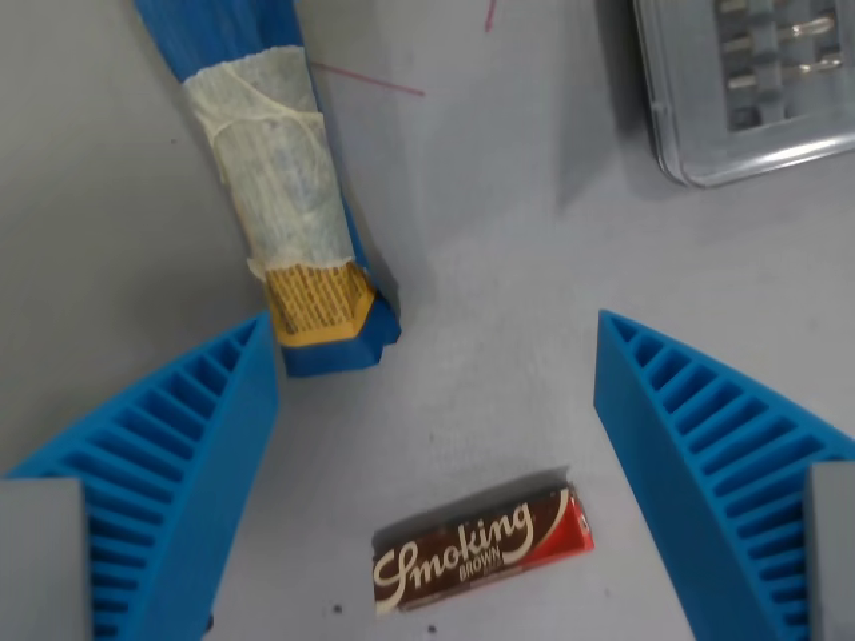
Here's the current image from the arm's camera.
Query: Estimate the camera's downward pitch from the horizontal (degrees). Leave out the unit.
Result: 68
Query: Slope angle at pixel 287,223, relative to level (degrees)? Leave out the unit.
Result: 7
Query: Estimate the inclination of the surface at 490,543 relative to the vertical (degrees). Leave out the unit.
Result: 25
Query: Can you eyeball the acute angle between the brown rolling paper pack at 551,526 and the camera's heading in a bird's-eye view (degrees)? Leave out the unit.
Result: 71
